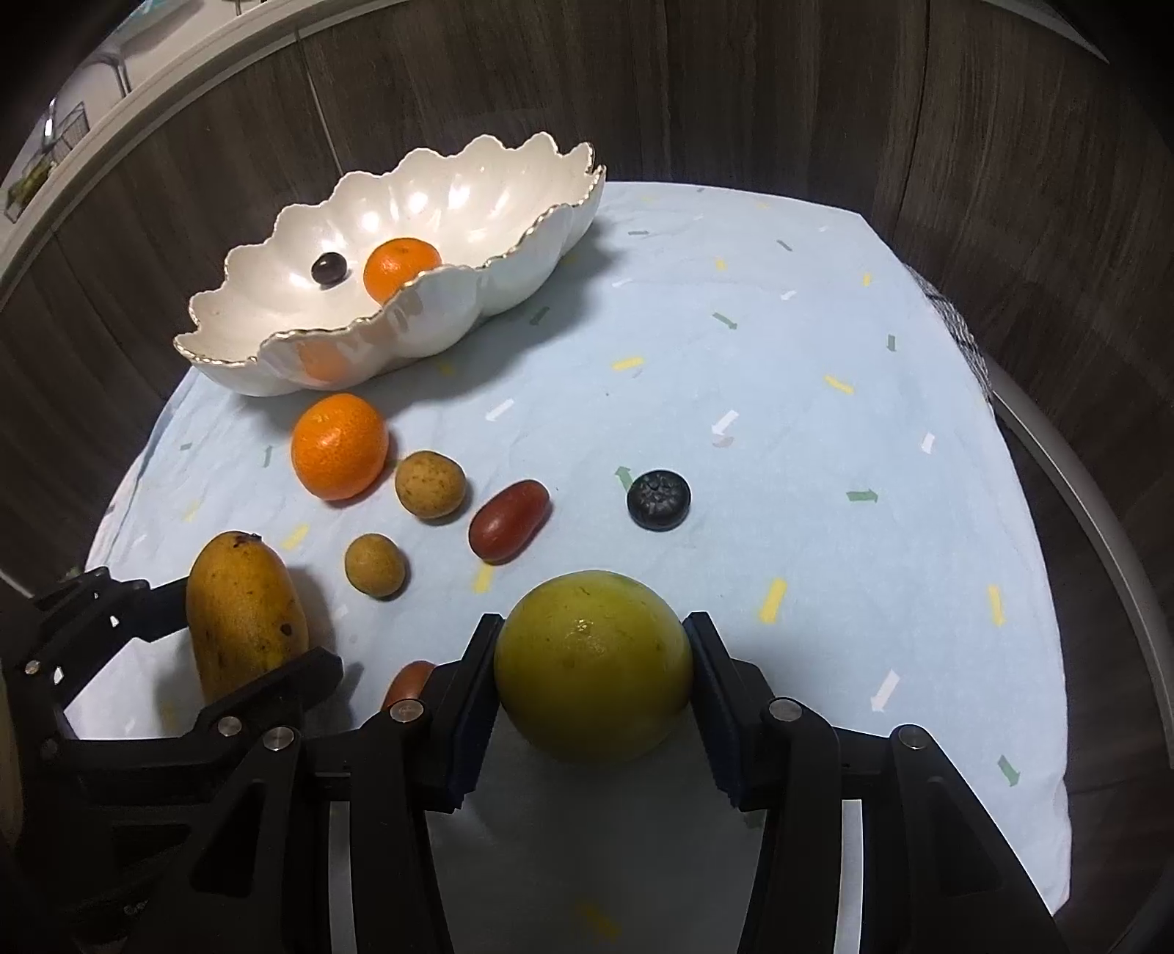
If paper is unrolled rightward across the image from beyond both, which of the yellow-green fruit at pixel [593, 660] or the mandarin at pixel [340, 442] vanishes under it first?
The mandarin
If the camera's view of one object were obstructed by the other after lining them up, which would be getting obstructed, the blueberry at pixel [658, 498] or the yellow-green fruit at pixel [593, 660]?
The blueberry
Would the mandarin at pixel [340, 442] be cut away before the middle if you cropped the photo bit by bit from its left side?
Yes
If you ran a tape measure from the lens to each object, which of the yellow-green fruit at pixel [593, 660] or the blueberry would give the larger reading?
The blueberry
Starting a slow upward pan at the bottom of the picture, which would a viewer see before the other: the yellow-green fruit at pixel [593, 660] or the blueberry?
The yellow-green fruit
